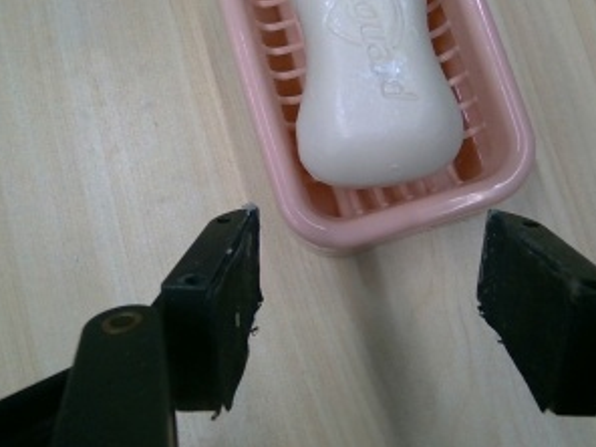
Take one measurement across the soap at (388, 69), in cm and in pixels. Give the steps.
Real size ≈ 3.8 cm
Opposite edges: (307, 79), (437, 64)
Apparent size = √((437 - 307)² + (79 - 64)²) = 131 px
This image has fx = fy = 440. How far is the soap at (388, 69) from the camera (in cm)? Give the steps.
Depth = focal length · real size / apparent size = 440 · 3.8 / 131 = 12.8 cm
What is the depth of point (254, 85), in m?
0.14
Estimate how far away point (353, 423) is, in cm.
15.7
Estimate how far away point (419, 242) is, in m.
0.17
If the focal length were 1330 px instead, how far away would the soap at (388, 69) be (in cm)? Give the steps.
Depth = focal length · real size / apparent size = 1330 · 3.8 / 131 = 38.6 cm
